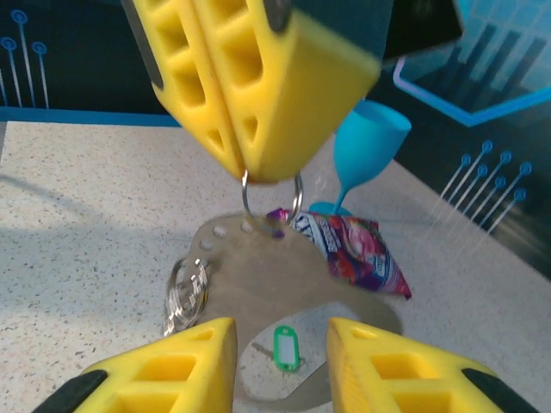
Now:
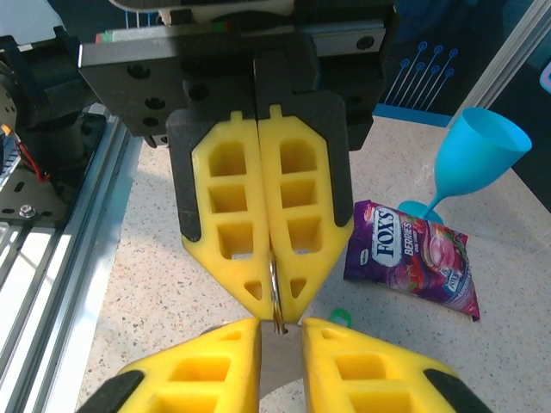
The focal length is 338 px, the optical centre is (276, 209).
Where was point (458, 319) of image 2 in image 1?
[394, 301]
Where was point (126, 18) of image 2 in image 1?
out of view
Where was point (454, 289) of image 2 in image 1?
[382, 274]
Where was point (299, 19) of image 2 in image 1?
moved
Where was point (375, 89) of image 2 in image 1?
moved
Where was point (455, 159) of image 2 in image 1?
[352, 149]
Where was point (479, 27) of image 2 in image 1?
hidden
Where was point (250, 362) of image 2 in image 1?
on the gripper
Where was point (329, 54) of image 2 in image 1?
moved
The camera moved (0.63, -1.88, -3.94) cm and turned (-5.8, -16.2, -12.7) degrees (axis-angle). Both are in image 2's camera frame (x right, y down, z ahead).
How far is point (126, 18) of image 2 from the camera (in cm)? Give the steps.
Same point in image 1: out of view, so can't triangulate
Depth by eye: about 58.0 cm
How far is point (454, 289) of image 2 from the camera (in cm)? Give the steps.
Same point in image 1: (382, 274)
Lens distortion: small
Without the rotation = (382, 274) rotated by (5.8, 16.2, 12.7) degrees = (480, 281)
Shift in x = 480 - 454 = 26 px
Pixels from centre = 480 - 276 = 204 px
Depth = (focal length * move right - pixels from centre * move ahead) / shift = (338 * 0.63 - 204 * (-3.94)) / 26 = (212.94 - (-803.76)) / 26 = 1016.7 / 26 = 39.1 cm
